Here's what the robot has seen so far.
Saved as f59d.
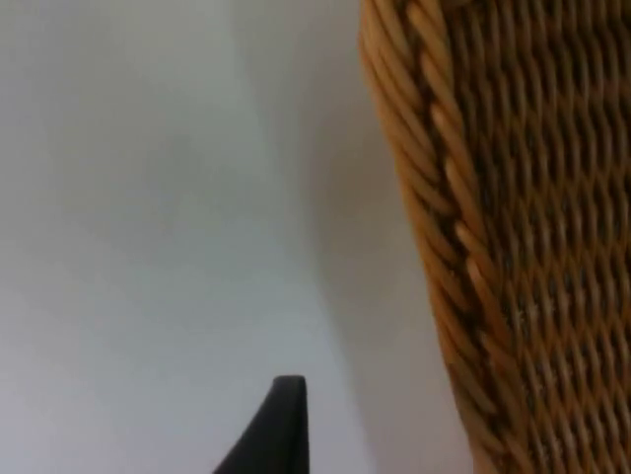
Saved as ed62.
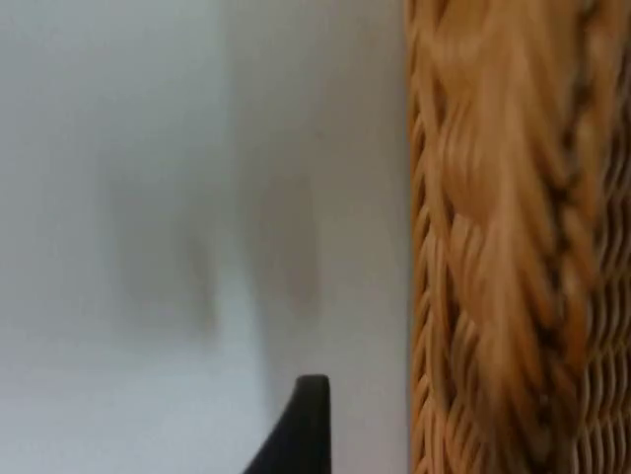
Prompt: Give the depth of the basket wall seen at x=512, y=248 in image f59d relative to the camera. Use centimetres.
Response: 19.2 cm

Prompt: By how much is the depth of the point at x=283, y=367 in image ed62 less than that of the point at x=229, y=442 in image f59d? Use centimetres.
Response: 3.4 cm

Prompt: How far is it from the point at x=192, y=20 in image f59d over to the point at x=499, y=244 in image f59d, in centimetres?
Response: 11.4 cm

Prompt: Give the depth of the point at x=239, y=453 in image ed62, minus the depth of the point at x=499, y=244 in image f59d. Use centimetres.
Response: -3.2 cm

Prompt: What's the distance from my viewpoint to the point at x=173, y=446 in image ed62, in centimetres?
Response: 15.2 cm

